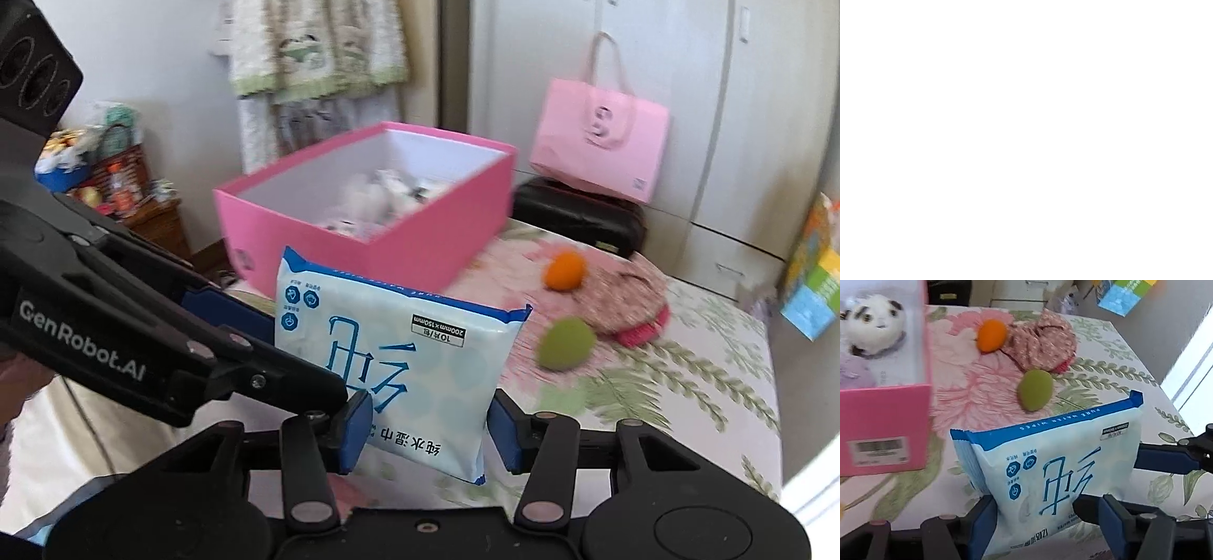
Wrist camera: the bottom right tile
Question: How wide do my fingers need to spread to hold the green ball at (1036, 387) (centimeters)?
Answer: About 4.1 cm

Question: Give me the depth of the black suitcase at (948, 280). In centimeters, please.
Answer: About 82.6 cm

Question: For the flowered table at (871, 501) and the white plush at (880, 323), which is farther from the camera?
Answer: The white plush

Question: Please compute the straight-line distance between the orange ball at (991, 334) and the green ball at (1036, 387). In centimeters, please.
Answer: About 10.7 cm

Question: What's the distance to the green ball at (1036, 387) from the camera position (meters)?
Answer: About 0.369 m

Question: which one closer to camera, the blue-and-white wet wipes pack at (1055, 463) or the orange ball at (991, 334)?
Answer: The blue-and-white wet wipes pack

